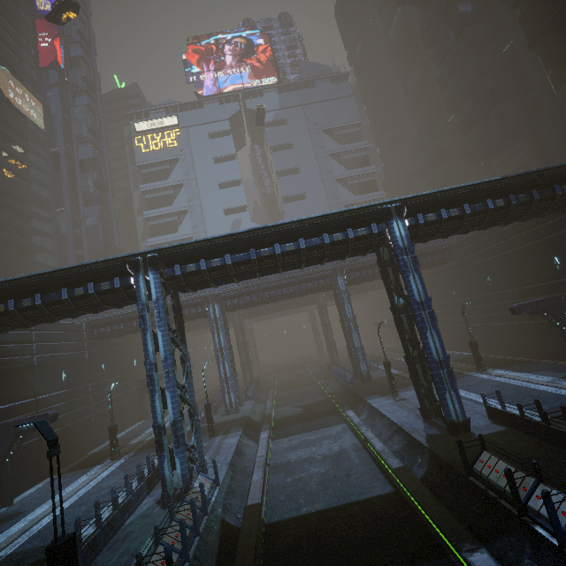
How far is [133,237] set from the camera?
72.0m

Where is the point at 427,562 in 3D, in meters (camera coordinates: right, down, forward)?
(4.37, 8.47, 8.56)

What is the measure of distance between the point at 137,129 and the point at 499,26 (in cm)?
6405

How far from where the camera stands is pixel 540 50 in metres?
29.1

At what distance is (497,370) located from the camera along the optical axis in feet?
73.8

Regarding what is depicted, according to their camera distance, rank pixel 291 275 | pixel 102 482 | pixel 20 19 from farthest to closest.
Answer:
pixel 20 19, pixel 291 275, pixel 102 482

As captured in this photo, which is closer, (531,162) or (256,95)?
(531,162)

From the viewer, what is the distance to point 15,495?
1862cm

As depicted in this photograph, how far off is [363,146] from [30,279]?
62692mm

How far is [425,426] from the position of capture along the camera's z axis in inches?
605

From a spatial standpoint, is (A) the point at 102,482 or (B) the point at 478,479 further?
(A) the point at 102,482

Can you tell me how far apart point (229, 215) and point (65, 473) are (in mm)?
46719

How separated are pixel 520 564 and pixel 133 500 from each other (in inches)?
587

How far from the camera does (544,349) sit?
22.7 meters

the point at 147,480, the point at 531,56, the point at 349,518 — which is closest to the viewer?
the point at 349,518

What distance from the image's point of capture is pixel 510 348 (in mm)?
25984

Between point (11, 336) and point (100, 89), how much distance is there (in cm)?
6785

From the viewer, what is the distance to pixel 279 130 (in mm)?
61625

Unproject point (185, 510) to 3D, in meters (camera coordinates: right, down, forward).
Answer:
(-3.88, 9.03, 11.23)

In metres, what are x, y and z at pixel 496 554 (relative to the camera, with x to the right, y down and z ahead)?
(6.11, 7.79, 8.10)

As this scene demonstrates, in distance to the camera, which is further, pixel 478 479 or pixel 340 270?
pixel 340 270

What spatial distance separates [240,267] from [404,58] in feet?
208

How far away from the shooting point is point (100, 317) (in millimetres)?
28531
